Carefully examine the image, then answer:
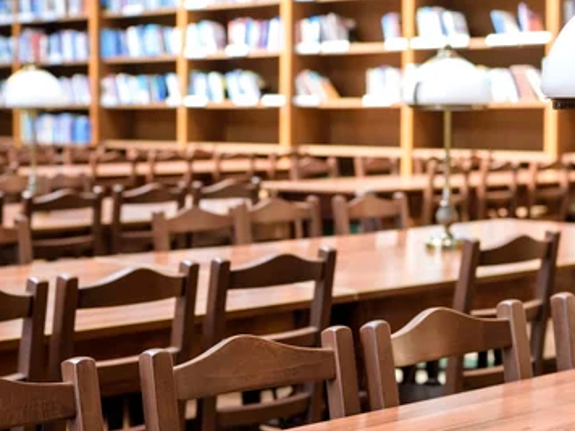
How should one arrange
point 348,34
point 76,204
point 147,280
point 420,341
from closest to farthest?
point 420,341 → point 147,280 → point 76,204 → point 348,34

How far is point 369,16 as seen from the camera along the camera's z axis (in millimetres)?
10384

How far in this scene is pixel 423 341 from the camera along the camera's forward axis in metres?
2.29

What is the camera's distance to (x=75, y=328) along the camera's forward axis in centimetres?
293

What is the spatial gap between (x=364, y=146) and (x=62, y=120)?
3295 mm

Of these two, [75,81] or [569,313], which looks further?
[75,81]

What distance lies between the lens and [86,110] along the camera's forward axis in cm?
1287

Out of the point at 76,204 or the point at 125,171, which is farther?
the point at 125,171

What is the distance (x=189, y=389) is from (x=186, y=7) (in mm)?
9416

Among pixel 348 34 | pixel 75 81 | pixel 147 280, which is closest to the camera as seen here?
pixel 147 280

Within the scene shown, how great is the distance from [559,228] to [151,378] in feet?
10.8

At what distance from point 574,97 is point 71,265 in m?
2.54

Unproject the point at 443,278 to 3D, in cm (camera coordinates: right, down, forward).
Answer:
(41, 17, 373)

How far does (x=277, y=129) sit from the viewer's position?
37.2 ft

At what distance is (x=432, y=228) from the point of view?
16.7ft

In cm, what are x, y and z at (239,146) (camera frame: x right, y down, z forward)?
(-38, -55, 1109)

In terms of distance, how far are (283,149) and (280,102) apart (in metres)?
0.36

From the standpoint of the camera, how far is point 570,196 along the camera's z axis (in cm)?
769

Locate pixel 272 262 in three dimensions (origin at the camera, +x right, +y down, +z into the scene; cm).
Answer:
(-4, 11, 321)

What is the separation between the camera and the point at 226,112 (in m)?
11.8

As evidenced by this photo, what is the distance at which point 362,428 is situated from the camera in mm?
1937

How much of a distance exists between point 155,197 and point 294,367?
3.67 meters
